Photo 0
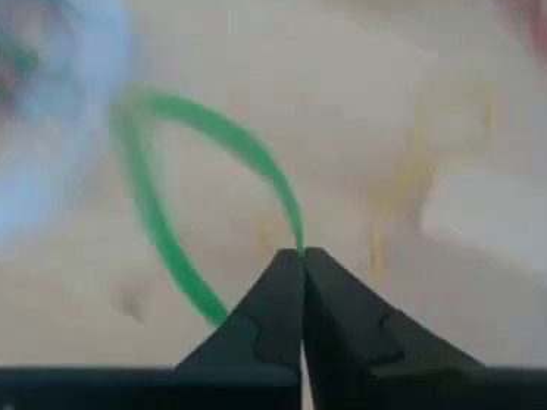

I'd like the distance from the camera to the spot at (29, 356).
235 mm

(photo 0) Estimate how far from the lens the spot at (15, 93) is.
236 mm

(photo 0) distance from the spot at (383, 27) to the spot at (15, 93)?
190 mm

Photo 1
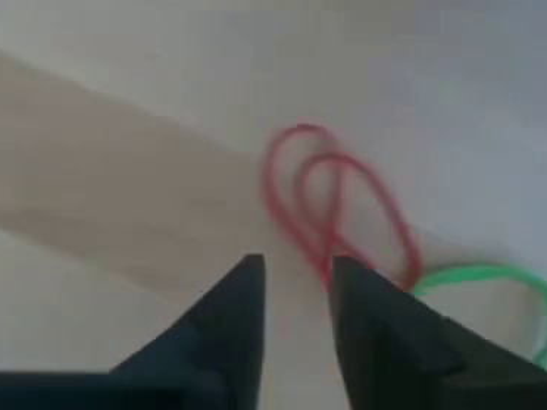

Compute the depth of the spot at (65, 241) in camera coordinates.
136 mm

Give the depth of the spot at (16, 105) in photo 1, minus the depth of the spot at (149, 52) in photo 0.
-110 mm

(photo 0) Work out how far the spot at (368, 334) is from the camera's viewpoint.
70 mm

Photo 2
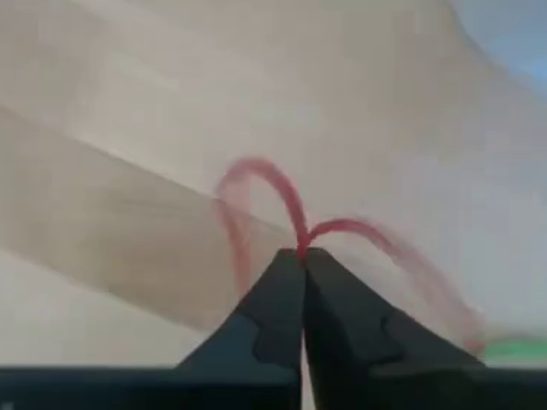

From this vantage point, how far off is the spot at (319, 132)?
179 mm

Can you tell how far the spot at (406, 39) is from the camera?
184 mm

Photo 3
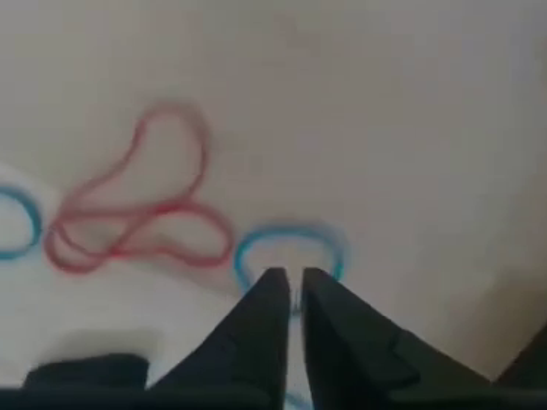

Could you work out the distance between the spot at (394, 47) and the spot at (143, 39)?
85 mm

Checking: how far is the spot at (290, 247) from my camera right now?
194 mm

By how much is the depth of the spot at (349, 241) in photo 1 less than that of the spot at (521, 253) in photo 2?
34 mm

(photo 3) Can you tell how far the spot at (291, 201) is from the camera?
186 mm

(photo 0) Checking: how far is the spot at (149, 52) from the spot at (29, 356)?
166 mm

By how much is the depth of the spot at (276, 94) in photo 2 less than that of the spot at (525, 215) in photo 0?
66 mm

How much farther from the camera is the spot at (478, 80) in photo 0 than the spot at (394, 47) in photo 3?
81 mm

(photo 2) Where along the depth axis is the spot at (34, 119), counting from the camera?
169 mm

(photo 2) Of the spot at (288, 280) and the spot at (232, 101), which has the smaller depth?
the spot at (288, 280)

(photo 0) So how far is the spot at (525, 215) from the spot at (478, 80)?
72 mm

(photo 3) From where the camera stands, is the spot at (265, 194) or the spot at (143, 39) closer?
the spot at (143, 39)

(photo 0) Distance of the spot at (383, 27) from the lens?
244 mm

